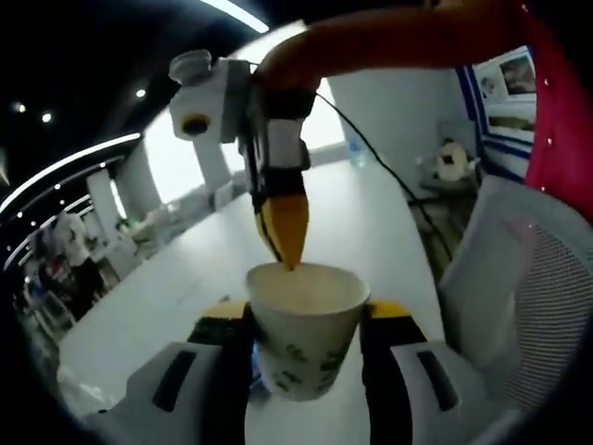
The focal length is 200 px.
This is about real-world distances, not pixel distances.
the spot at pixel (455, 304)–the spot at pixel (246, 221) distance: 838 mm
straight-line distance the spot at pixel (276, 217) to the spot at pixel (236, 85): 103 mm
the spot at pixel (246, 311) camera range: 91 mm
depth to the spot at pixel (455, 304): 194 mm
the spot at pixel (236, 85) observed depth: 117 mm
